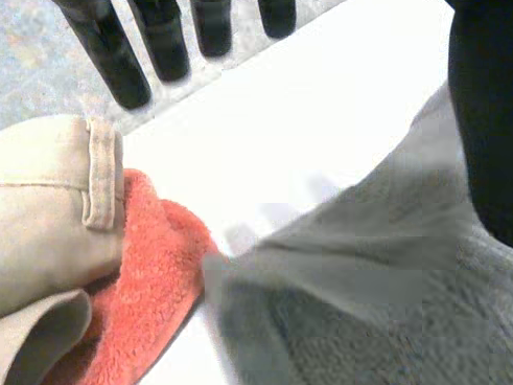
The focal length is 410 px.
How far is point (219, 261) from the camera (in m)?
0.198
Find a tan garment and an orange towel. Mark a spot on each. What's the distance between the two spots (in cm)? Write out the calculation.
Tan garment: pixel (39, 186), depth ≈ 17.7 cm
Orange towel: pixel (143, 303), depth ≈ 17.0 cm
Offset across the image ≈ 6.8 cm
Depth offset = 17.7 - 17.0 = 0.7 cm
Total distance = √(offset across the image² + depth offset²) = √(6.8² + 0.7²) = 6.8 cm
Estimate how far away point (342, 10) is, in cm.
56.8
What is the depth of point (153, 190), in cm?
22.2
